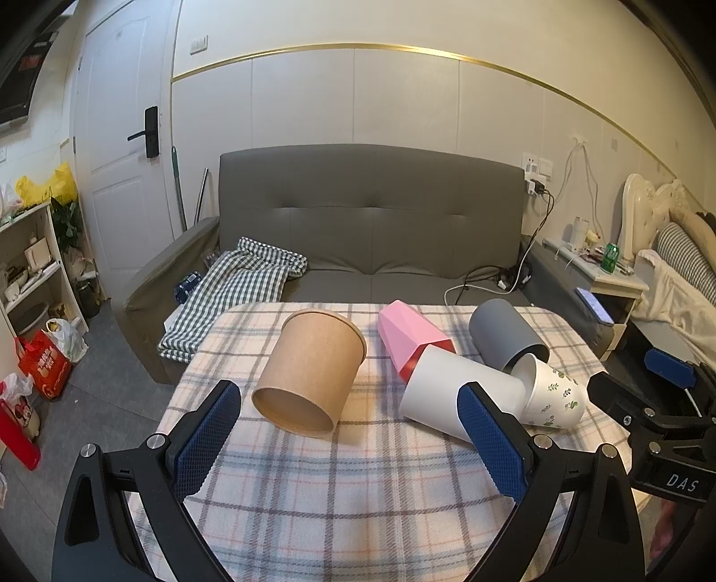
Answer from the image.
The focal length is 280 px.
Q: Horizontally in the image, is the white cup at pixel (558, 399) on the left or the right of the pink box at pixel (406, 332)?
1. right
2. left
A: 1.
Q: Look at the brown paper cup at pixel (304, 384): is the white cup at pixel (558, 399) to its left or its right in the photo?
1. left
2. right
A: 2.
Q: width of the brown paper cup at pixel (304, 384) less than 9.4 centimeters?
1. No
2. Yes
A: 2.
